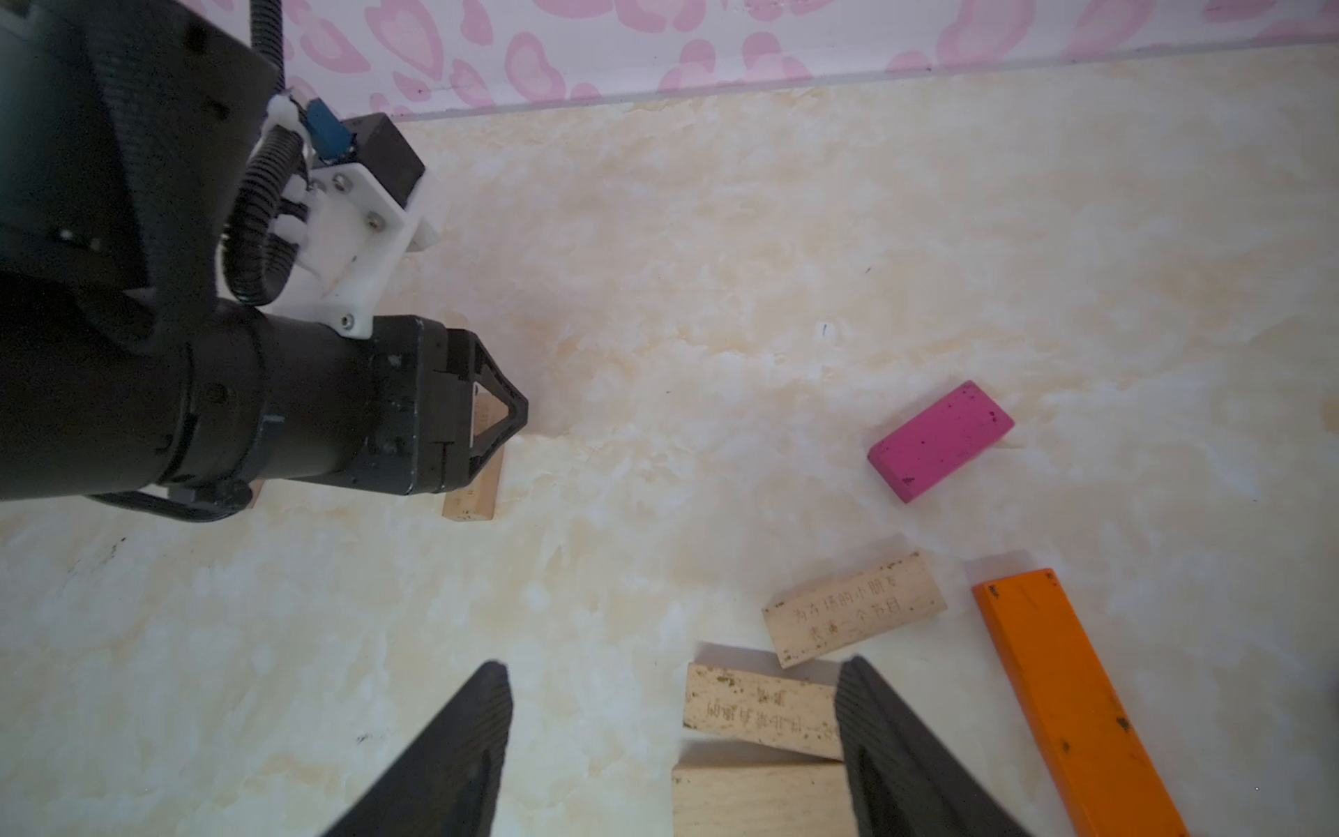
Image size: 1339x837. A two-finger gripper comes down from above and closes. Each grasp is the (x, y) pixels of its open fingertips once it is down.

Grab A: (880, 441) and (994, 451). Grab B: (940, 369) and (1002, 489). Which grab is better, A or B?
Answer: B

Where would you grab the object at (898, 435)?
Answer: [[899, 407], [976, 490]]

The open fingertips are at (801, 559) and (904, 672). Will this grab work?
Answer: Yes

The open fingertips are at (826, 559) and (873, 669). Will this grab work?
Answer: Yes

